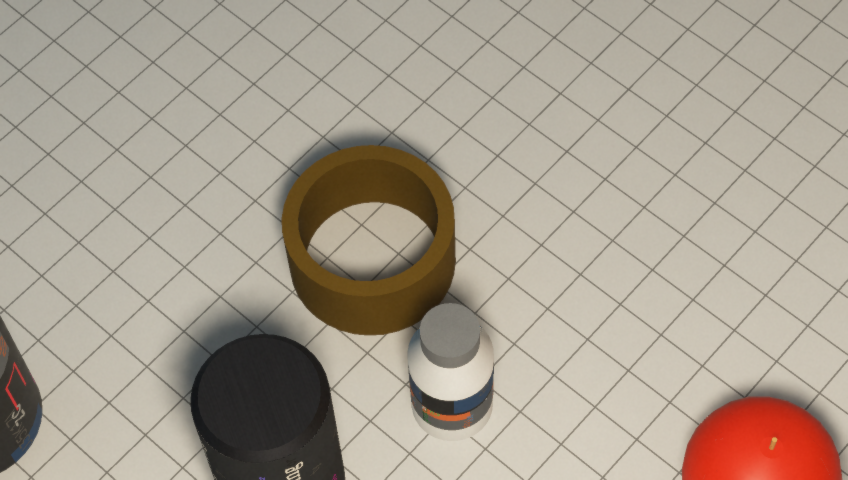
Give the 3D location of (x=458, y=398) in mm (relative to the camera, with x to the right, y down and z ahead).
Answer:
(18, 81, 914)

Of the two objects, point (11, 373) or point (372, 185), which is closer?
point (11, 373)

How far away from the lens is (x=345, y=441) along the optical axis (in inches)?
37.96

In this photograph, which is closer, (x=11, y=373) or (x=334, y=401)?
(x=11, y=373)

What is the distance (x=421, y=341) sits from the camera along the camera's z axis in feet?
2.933

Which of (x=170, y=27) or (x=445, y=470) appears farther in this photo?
(x=170, y=27)

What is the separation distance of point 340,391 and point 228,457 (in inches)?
5.93

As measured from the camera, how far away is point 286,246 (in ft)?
3.174

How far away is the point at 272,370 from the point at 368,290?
116mm

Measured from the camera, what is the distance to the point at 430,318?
0.897m

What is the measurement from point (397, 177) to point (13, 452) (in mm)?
256

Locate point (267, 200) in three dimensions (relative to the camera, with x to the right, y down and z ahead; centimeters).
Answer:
(-9.0, -2.3, 103.7)

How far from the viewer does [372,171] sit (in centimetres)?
100.4

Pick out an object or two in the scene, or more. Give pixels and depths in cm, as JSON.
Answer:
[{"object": "can", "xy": [266, 412], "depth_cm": 84.1}]

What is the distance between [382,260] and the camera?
1.016 m

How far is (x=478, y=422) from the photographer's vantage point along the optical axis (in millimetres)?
953

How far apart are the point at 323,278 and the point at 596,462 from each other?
0.574ft

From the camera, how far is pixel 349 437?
965mm
